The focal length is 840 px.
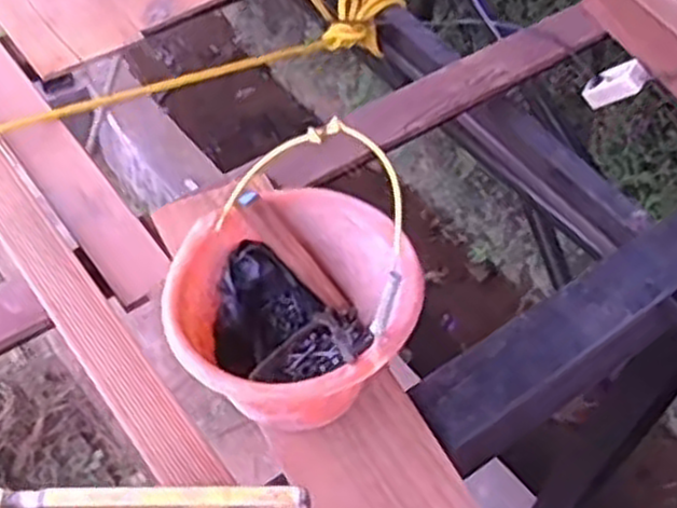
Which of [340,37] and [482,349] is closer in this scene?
[482,349]

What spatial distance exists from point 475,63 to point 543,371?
25.07 inches

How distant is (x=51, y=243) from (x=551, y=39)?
3.081 ft

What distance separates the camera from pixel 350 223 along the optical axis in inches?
40.38

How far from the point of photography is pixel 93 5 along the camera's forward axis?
1.512 m

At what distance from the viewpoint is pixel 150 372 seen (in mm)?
1024

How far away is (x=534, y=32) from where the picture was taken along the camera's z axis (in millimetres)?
1545

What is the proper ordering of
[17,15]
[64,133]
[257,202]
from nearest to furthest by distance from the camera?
[257,202], [64,133], [17,15]

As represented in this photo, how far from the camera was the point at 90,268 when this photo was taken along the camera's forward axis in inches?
46.79

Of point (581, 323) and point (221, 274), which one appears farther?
point (581, 323)

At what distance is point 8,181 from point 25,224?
0.076 m

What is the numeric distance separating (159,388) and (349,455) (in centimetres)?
24.5

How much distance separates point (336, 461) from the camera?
1.001 m

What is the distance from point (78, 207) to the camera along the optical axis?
1208 mm

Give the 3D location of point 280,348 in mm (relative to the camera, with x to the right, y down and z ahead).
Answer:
(-69, 114, 1010)

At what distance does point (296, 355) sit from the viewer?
3.312ft

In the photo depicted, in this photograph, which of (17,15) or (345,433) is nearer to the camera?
(345,433)

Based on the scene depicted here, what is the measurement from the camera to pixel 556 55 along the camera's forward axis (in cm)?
150.7

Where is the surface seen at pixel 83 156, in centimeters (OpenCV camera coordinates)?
(-37.5, -14.2, 124.9)

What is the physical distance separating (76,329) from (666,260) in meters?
0.840

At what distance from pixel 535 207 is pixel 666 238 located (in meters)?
0.746

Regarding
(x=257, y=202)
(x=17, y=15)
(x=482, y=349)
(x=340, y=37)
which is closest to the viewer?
(x=257, y=202)

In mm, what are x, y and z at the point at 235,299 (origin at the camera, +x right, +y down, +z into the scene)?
(-122, 54, 995)
